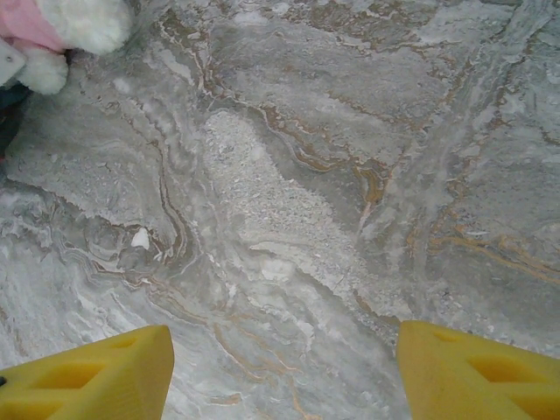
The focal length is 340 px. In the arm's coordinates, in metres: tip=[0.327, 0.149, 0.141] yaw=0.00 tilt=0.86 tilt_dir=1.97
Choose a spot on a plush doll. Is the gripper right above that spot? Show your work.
Plush doll: pixel (41, 28)
Where the gripper would land: (371, 332)
Error right in the image: about -0.311 m
Error up in the image: about 0.317 m
Image right, in the arm's axes = (cos(yaw), sin(yaw)) = (cos(0.00), sin(0.00)) = (1.000, 0.000)
Image up, in the arm's axes = (-sin(yaw), cos(yaw)) = (0.000, 1.000)
Move = error right * image right + error up * image up = -0.311 * (1.000, 0.000) + 0.317 * (0.000, 1.000) = (-0.311, 0.317) m
New position = tip + move = (0.327, 0.149) + (-0.311, 0.317) = (0.016, 0.466) m
Length of the move = sqrt((-0.311)^2 + 0.317^2) = 0.444 m
Lined up (within 0.02 m)? 0.444 >= 0.02, so no
